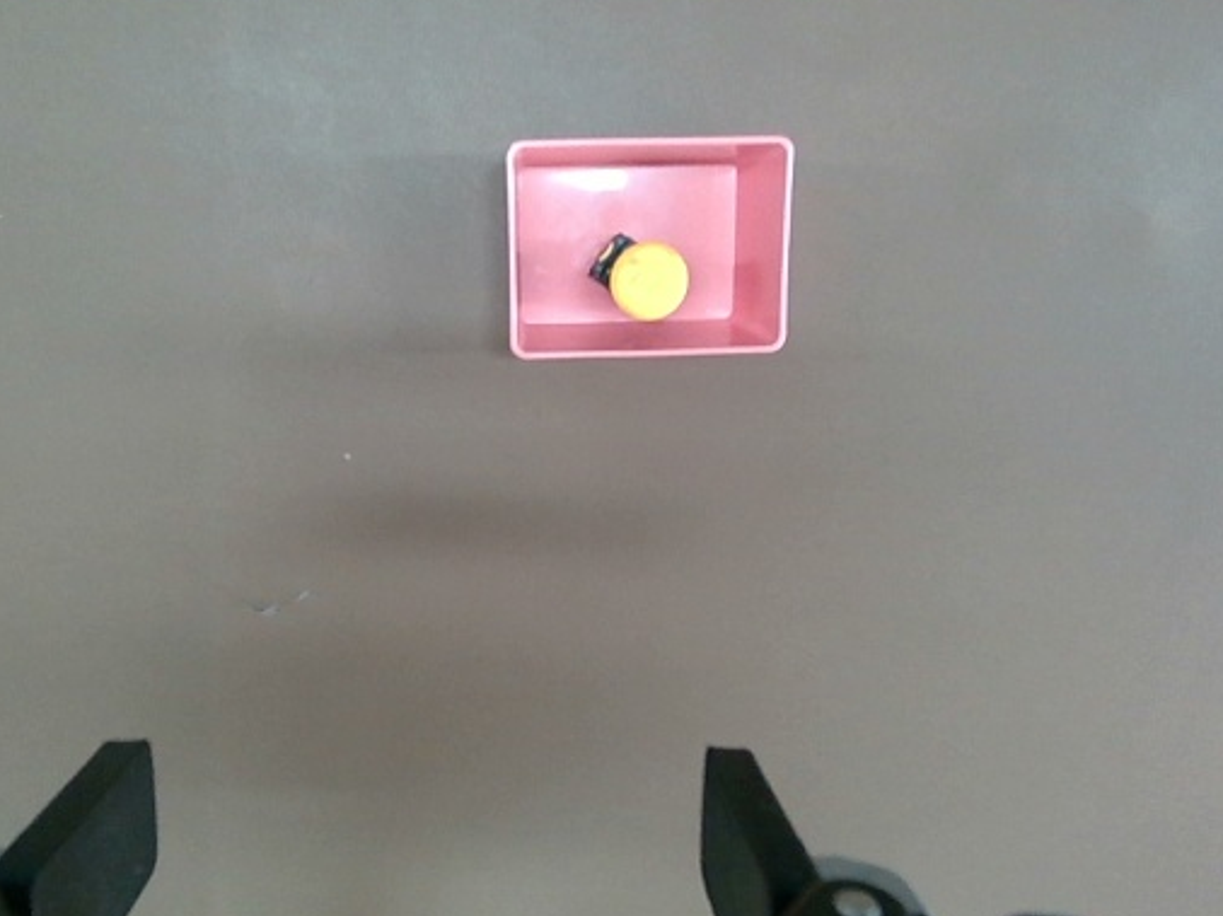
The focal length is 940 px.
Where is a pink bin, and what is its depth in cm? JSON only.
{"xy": [704, 196], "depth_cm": 53.7}
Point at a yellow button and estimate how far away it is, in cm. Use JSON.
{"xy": [651, 281], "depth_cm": 46.6}
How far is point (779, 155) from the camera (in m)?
0.473
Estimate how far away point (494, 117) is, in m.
0.524
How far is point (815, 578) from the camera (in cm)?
59.6
